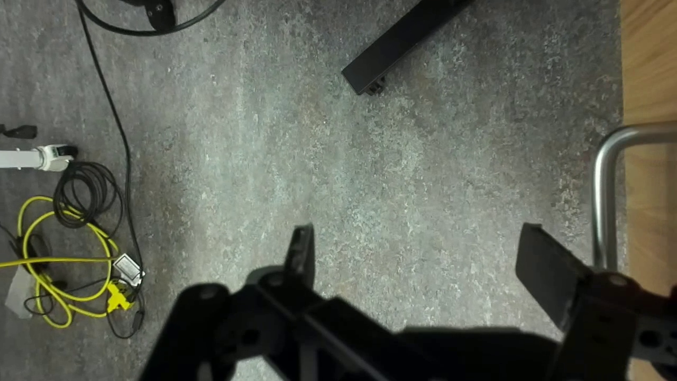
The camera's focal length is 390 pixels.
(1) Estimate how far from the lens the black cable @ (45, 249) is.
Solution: The depth of the black cable @ (45, 249) is 145.0 centimetres.
